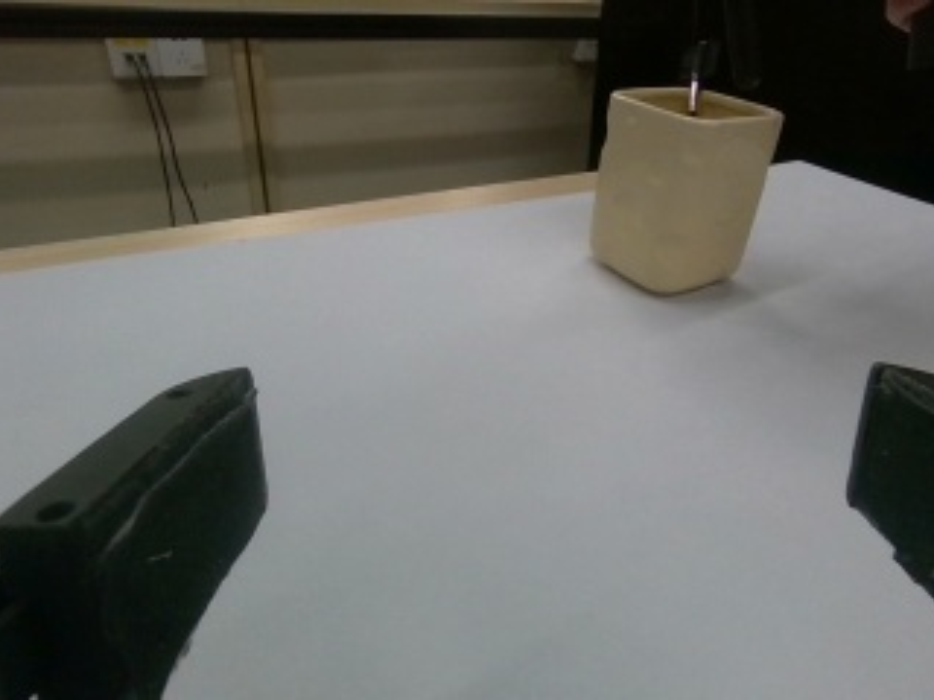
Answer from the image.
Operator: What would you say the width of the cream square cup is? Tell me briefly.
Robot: 3.9 inches wide.
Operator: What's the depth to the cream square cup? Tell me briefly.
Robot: It's 13.9 inches away.
